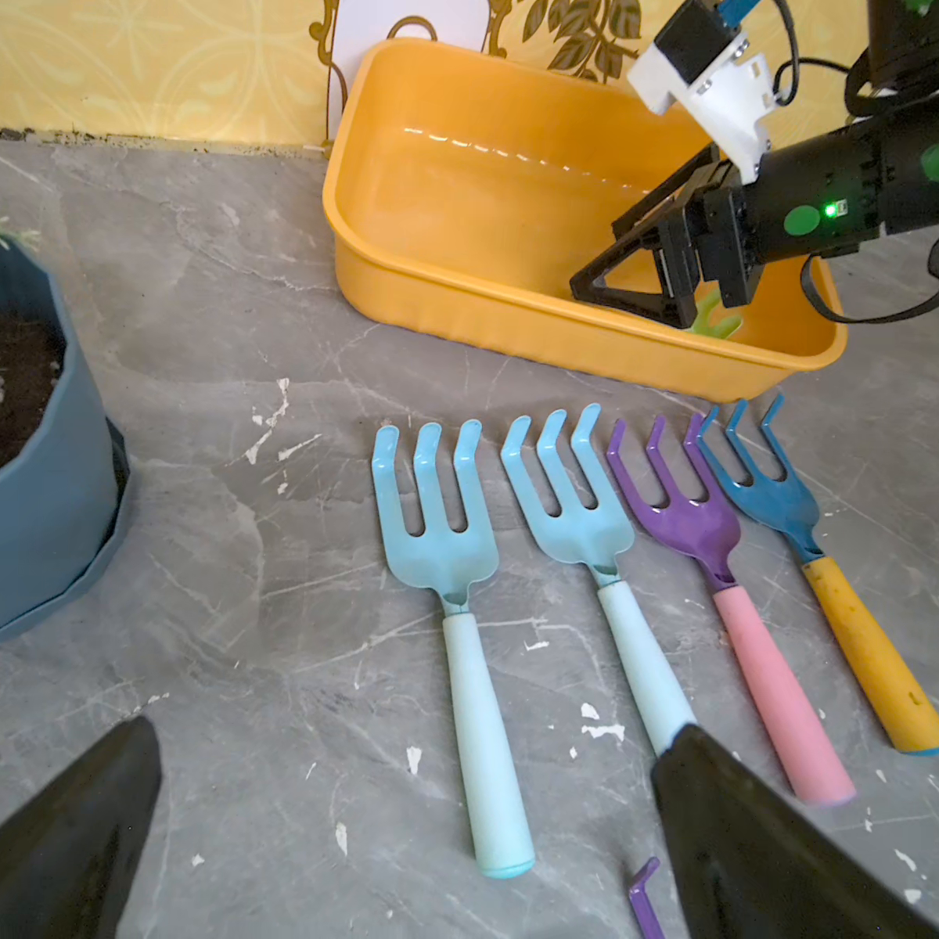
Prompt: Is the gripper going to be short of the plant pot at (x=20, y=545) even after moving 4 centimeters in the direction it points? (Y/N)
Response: Y

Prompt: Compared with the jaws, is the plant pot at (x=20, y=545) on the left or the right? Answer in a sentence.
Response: For alignment with the plant pot at (x=20, y=545), the direction of travel is left.

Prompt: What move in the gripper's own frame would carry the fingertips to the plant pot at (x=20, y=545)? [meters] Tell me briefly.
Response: Go 0.133 meters left, 0.022 meters down and 0.089 meters forward.

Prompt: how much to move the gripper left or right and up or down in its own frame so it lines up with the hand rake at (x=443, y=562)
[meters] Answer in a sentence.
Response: It's 0.025 meters right and 0.093 meters down in the gripper's frame.

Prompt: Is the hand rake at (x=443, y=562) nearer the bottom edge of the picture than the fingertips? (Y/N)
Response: N.

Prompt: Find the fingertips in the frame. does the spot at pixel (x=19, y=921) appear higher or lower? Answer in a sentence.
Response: In the frame, the spot at pixel (x=19, y=921) appears lower than the fingertips.

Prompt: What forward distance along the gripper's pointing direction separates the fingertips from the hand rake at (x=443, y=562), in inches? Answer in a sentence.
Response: To be level with the hand rake at (x=443, y=562), the gripper must still advance 6.8 inches.

